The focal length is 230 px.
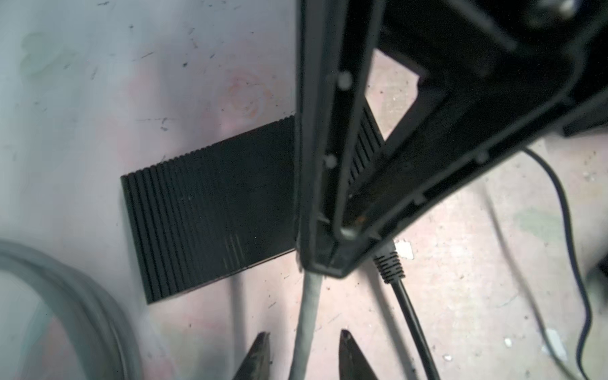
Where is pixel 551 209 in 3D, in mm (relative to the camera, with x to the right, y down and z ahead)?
(161, 12, 148)

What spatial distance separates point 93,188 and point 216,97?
0.326 feet

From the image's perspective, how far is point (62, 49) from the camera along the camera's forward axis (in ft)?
0.580

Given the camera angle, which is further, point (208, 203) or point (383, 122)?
point (383, 122)

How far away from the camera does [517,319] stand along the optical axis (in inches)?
5.18

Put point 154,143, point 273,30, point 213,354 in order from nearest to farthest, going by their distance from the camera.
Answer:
point 213,354 < point 154,143 < point 273,30

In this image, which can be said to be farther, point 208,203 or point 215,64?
point 215,64

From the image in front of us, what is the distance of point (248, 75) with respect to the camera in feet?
0.559

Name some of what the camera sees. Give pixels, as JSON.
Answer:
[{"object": "black cable", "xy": [408, 314]}]

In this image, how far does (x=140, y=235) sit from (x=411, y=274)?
0.164m

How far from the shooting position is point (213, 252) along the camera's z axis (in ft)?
0.419

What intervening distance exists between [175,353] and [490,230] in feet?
0.677

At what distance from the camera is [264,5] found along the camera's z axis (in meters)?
0.185

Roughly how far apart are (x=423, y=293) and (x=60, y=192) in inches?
9.56

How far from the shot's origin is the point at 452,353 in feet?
0.416

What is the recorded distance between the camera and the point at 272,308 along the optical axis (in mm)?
132

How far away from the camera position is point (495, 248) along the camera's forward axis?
0.465ft

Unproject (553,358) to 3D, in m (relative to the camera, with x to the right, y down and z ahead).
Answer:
(0.147, 0.092, 0.126)
